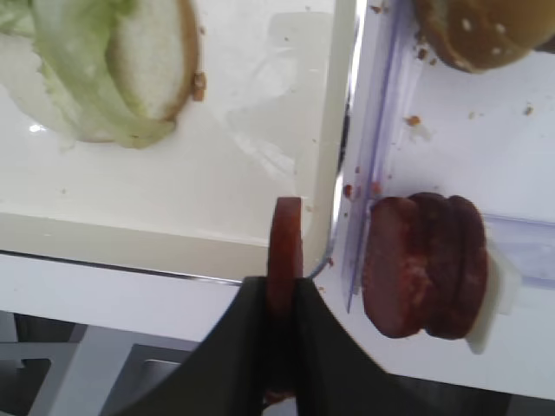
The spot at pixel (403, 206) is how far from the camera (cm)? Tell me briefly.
About 17.3 centimetres.
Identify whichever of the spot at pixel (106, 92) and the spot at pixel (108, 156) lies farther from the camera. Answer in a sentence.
The farther one is the spot at pixel (108, 156).
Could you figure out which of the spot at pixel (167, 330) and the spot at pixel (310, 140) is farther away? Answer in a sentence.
It would be the spot at pixel (167, 330).
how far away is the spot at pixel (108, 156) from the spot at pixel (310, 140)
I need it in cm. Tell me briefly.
Estimated: 10.3 centimetres.
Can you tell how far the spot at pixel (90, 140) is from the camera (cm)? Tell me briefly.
Close to 19.6 centimetres.
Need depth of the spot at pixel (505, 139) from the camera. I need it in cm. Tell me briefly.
19.5 centimetres, roughly.
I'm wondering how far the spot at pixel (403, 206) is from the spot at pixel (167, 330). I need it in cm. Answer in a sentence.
That's roughly 16.3 centimetres.
